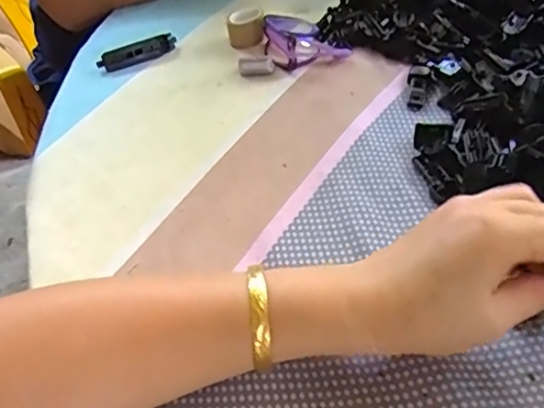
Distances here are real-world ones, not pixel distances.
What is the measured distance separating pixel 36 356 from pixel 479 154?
0.296m

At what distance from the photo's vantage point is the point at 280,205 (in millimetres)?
393

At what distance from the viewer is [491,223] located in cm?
25.2

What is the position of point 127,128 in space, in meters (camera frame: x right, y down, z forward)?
(-0.120, -0.062, 0.472)

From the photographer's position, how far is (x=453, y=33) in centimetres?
49.2

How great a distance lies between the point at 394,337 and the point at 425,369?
5.3 cm

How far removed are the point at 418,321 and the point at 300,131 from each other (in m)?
0.221

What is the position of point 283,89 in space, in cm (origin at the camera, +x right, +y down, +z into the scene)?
(1.0, -9.8, 49.1)

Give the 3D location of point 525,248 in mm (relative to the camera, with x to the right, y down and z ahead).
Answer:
(111, 20, 252)

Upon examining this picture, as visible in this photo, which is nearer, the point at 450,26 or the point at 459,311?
the point at 459,311

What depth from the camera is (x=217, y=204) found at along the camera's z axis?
397 millimetres

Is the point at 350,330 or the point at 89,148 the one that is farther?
the point at 89,148

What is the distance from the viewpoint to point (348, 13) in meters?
0.543

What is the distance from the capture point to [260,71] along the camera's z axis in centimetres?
50.4

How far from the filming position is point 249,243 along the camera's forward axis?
371 mm

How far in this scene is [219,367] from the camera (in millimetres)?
285

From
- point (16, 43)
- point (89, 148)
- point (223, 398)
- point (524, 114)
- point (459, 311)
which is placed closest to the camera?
point (459, 311)

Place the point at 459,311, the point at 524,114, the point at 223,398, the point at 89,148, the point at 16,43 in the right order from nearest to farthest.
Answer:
the point at 459,311, the point at 223,398, the point at 524,114, the point at 89,148, the point at 16,43

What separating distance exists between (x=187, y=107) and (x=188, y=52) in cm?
9.3

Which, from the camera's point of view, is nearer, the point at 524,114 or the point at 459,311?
the point at 459,311

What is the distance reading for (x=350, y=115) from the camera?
45.1 centimetres

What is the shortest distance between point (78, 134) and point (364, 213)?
0.824ft

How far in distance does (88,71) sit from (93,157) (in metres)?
0.138
